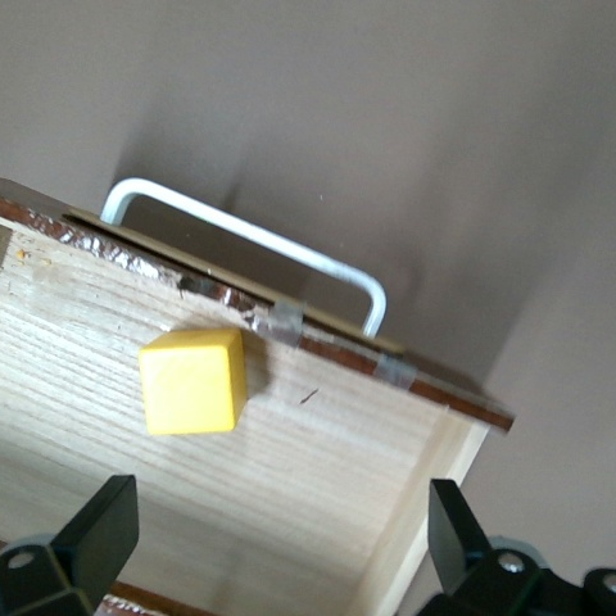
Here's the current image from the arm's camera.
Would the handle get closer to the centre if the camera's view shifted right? no
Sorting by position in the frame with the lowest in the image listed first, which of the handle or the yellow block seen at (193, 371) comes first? the yellow block
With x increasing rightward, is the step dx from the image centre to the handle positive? no
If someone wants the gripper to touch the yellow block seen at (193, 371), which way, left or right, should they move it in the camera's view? left
